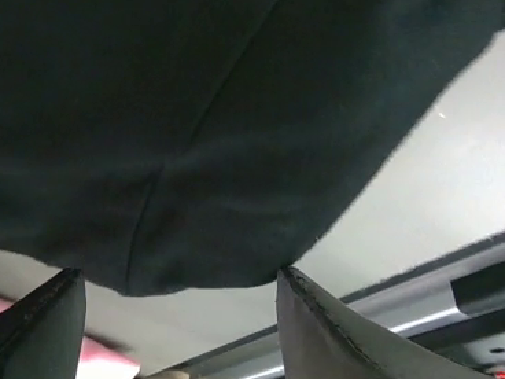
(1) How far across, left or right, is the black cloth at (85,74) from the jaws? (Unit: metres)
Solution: 0.020 left
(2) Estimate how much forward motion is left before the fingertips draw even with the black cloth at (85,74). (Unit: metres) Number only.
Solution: 0.014
